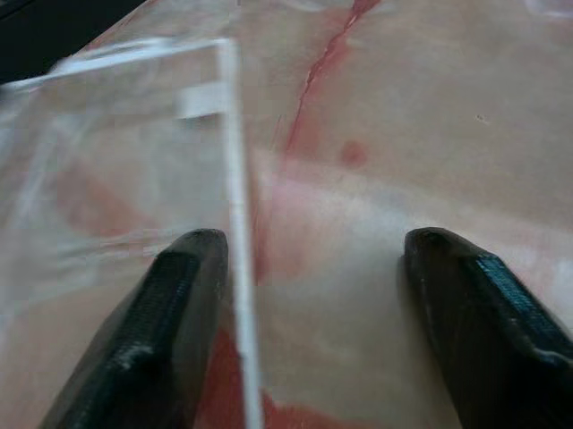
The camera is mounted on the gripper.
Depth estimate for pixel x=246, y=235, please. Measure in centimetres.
11.6 centimetres
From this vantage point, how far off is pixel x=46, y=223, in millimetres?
127 millimetres
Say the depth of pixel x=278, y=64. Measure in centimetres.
17.2 centimetres
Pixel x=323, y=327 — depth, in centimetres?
9.8 centimetres
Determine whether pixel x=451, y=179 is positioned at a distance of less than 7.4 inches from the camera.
yes
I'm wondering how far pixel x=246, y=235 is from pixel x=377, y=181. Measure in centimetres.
4.8 centimetres
